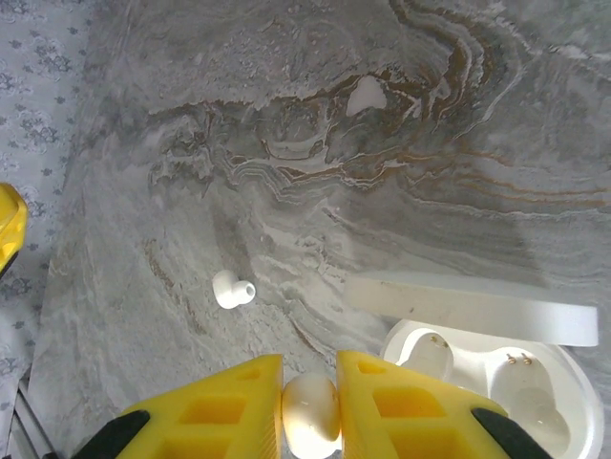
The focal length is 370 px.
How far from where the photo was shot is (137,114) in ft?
1.191

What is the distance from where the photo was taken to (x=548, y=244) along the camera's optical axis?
110 mm

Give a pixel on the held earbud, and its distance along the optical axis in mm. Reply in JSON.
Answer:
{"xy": [310, 406], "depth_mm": 85}

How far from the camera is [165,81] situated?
32.7 cm

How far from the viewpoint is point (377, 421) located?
60mm

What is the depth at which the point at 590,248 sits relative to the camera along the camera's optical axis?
0.103 m

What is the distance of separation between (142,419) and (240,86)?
21.9cm

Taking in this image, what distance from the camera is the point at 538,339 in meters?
0.068

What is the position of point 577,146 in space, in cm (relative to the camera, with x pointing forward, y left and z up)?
(10.8, -7.9, 2.4)

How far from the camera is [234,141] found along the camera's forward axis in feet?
0.776

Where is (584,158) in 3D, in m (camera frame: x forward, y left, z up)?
(0.107, -0.080, 0.021)

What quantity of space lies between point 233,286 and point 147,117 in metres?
0.227

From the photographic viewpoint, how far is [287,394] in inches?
3.49

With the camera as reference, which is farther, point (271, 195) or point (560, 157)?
point (271, 195)

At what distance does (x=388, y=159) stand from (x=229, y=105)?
13.6cm

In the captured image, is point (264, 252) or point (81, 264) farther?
point (81, 264)

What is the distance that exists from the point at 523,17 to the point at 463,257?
83 mm

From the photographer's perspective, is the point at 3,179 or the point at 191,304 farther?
the point at 3,179
